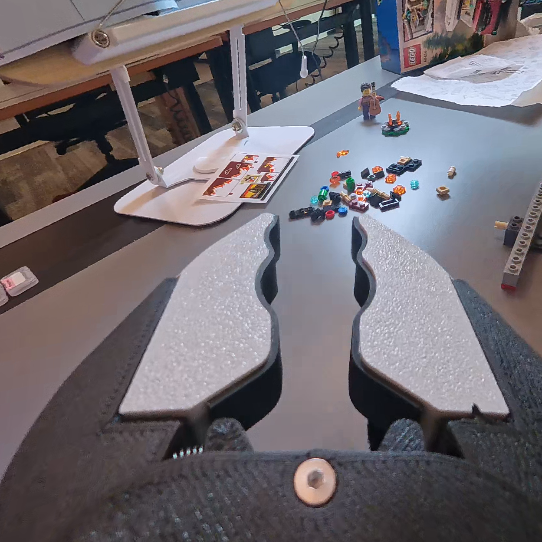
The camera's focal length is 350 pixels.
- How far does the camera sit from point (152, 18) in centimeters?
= 26.8
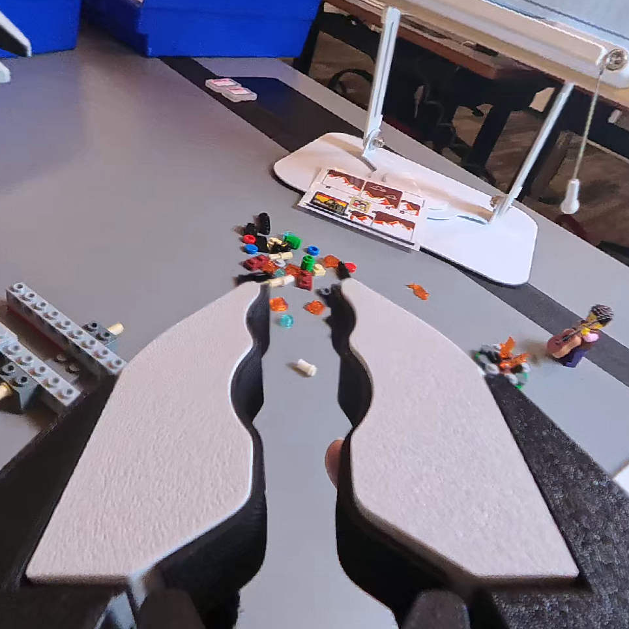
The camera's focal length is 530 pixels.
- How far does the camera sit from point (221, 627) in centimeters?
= 16.8
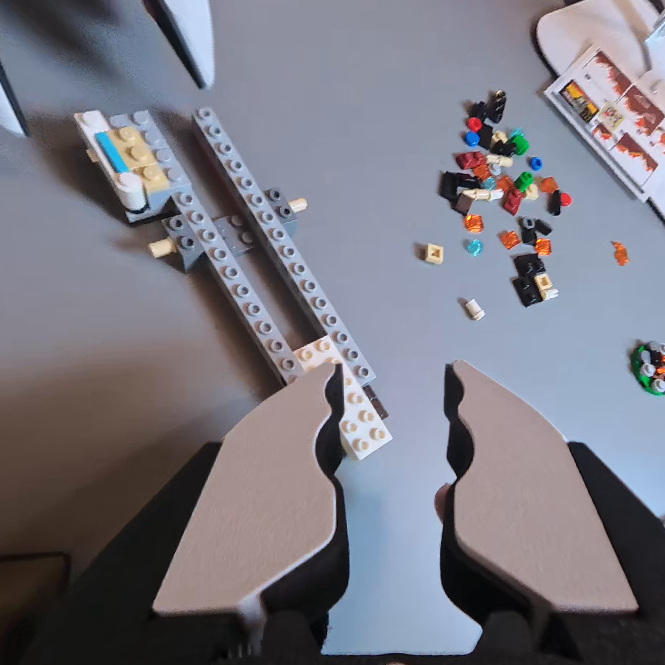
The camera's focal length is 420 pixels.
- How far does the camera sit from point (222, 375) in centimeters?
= 16.8
